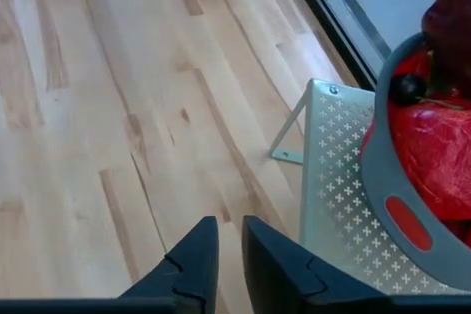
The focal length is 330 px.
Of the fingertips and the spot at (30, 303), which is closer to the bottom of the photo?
The spot at (30, 303)

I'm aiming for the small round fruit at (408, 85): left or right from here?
Right

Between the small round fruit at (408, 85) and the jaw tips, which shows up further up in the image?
The small round fruit at (408, 85)

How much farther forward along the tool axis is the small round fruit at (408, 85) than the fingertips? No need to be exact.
5in

